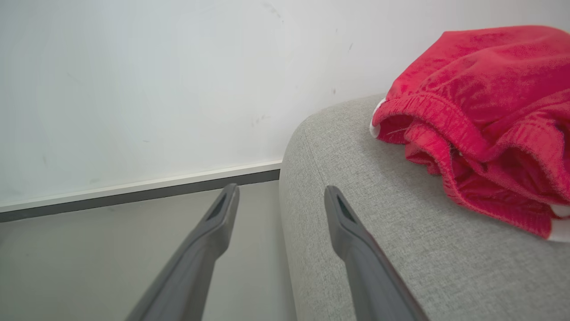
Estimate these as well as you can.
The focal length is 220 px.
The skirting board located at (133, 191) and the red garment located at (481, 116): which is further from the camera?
the skirting board
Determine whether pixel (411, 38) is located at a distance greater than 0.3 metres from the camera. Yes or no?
yes
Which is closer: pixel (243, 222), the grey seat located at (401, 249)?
the grey seat located at (401, 249)
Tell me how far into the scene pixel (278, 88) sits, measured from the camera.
0.495 metres
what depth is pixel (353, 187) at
0.180 metres
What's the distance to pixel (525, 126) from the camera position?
0.097 metres
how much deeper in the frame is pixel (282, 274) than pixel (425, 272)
0.342 metres
